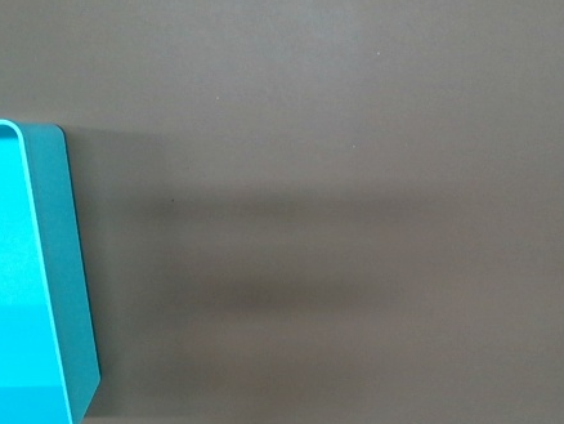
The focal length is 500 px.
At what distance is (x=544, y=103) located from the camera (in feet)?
1.668

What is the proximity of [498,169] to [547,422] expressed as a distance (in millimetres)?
335

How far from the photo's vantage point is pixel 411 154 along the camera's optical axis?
1.712 feet

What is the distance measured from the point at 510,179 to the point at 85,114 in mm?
446

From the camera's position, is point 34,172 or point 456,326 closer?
point 34,172

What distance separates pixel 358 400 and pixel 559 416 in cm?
25.8

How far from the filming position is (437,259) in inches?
21.57

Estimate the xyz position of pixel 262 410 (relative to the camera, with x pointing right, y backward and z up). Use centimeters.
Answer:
(-2.4, -59.5, -24.2)

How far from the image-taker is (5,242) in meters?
0.550

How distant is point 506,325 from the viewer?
1.856 feet

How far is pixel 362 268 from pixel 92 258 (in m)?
0.298

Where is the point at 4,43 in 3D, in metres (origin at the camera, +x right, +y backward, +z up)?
(-0.267, -0.502, 0.162)

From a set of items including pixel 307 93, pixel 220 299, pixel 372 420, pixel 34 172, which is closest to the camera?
pixel 34 172

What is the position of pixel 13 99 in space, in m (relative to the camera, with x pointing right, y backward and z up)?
(-0.267, -0.514, 0.111)

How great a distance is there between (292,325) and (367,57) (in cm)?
29.9

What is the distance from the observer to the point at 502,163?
1.716ft

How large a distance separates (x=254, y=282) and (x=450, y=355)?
249mm

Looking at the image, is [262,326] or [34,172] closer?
[34,172]

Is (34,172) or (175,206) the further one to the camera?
(175,206)

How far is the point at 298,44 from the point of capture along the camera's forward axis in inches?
19.62

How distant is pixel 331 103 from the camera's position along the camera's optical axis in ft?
1.676

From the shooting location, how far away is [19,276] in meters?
0.559

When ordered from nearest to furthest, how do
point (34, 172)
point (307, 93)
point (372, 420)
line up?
point (34, 172), point (307, 93), point (372, 420)
